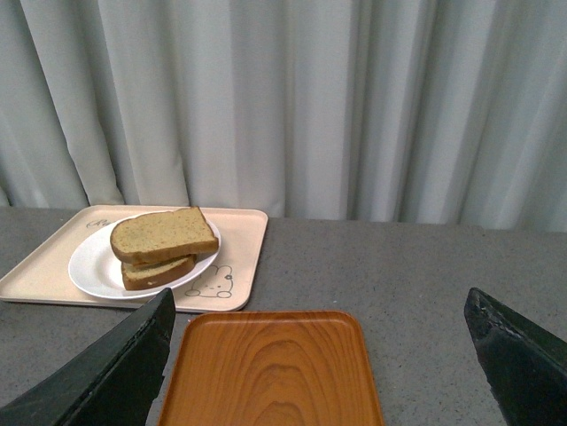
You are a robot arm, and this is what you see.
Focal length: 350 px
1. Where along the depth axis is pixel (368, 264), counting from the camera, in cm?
56.7 cm
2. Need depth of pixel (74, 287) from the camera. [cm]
52.2 cm
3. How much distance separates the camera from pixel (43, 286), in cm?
52.2 cm
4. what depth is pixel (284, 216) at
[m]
0.711 m
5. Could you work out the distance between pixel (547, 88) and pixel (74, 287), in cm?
78.0 cm
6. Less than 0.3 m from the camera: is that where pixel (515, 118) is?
no
